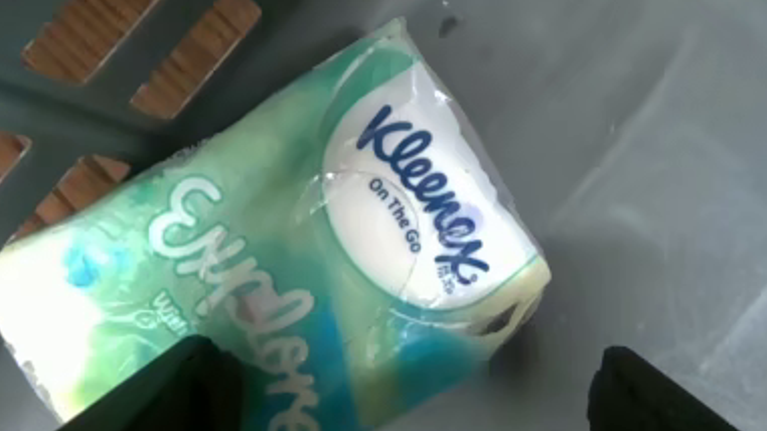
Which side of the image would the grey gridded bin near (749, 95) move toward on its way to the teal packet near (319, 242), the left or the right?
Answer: Left
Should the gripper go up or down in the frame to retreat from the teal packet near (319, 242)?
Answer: Down
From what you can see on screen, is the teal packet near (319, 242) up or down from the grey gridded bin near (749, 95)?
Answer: Down
